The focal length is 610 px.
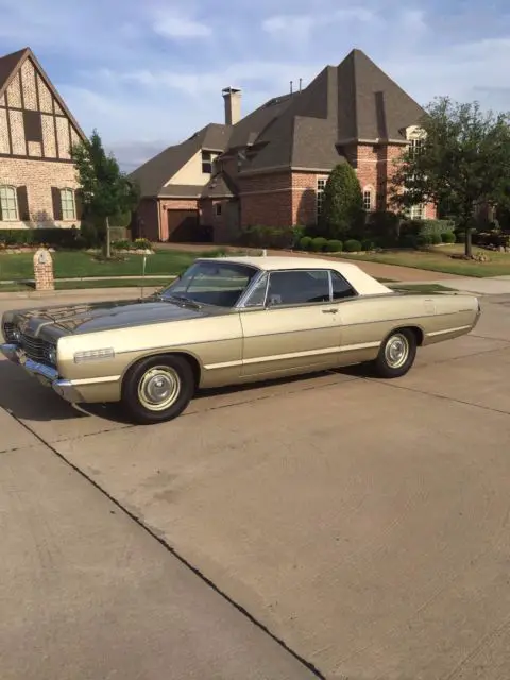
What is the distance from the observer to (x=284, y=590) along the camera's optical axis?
284 centimetres

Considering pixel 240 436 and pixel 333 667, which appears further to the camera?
pixel 240 436

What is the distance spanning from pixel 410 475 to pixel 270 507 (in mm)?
1075

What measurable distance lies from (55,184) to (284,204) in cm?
1215

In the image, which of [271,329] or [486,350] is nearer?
[271,329]

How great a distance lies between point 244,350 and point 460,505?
2.40 m

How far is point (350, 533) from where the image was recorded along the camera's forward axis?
3346mm

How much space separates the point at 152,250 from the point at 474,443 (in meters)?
27.4

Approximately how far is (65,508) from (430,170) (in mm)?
25869

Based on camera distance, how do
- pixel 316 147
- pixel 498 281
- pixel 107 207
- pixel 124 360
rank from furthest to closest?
pixel 316 147
pixel 107 207
pixel 498 281
pixel 124 360

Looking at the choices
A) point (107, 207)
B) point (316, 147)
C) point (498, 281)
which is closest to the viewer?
point (498, 281)

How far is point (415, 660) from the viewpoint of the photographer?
2.40m

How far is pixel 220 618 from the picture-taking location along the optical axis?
8.61ft

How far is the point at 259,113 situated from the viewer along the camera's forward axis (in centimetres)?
4397

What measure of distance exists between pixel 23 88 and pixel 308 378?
29813 millimetres

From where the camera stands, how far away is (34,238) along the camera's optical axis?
29344mm

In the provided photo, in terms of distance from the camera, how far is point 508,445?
4695mm

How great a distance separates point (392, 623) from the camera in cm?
261

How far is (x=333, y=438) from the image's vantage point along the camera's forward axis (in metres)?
4.84

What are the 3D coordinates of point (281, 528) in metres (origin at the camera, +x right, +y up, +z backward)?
(0.15, -1.06, -3.41)

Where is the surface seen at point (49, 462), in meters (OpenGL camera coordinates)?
(-1.45, -0.86, -4.29)

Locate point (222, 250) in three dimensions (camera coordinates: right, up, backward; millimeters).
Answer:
(-1606, 4449, -30141)

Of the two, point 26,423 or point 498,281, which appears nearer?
point 26,423
